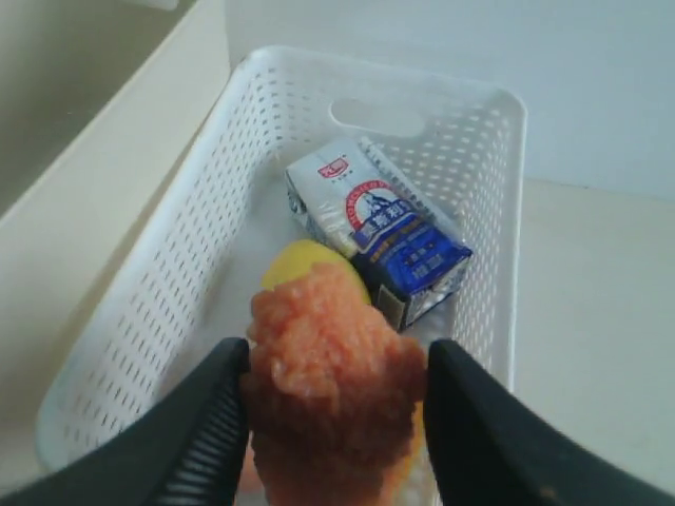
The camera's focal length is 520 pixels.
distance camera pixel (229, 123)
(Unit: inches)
10.2
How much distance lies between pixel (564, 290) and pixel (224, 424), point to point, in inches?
10.0
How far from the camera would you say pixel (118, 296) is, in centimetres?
19.5
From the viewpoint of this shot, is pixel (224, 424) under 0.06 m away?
no
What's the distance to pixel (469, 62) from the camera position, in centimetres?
28.5
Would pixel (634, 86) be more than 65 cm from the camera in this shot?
no
